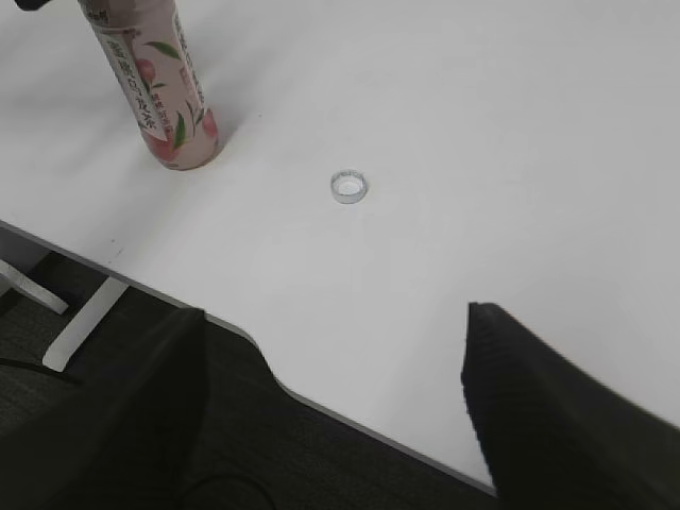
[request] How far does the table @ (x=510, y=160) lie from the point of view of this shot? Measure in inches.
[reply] Around 17.7 inches.
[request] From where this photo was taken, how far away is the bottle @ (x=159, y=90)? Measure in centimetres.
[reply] That's 38.9 centimetres.
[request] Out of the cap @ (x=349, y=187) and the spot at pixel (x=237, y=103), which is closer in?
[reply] That would be the cap @ (x=349, y=187).
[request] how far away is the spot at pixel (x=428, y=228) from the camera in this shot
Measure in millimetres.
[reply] Approximately 413 millimetres.
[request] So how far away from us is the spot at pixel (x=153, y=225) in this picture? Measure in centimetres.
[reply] Somewhere near 43.4 centimetres.
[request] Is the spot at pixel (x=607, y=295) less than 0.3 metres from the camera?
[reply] no
